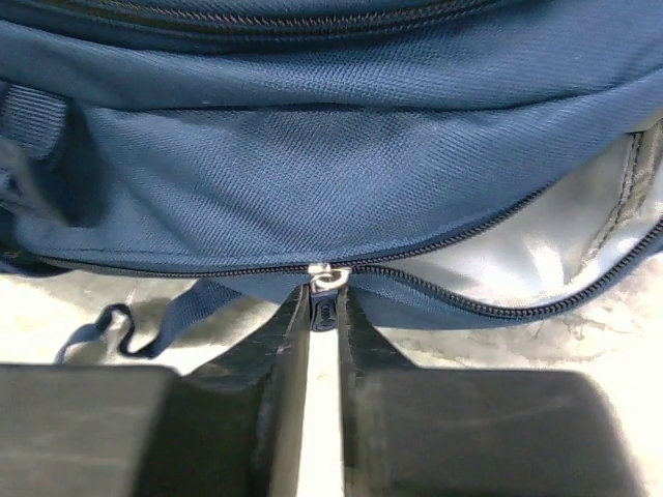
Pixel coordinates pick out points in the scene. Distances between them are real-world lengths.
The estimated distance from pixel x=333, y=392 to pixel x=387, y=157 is 14.2 cm.
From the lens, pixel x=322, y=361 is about 21.2 cm away.
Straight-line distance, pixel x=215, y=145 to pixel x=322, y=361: 13.6 cm.
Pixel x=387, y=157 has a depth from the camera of 10.7 cm.
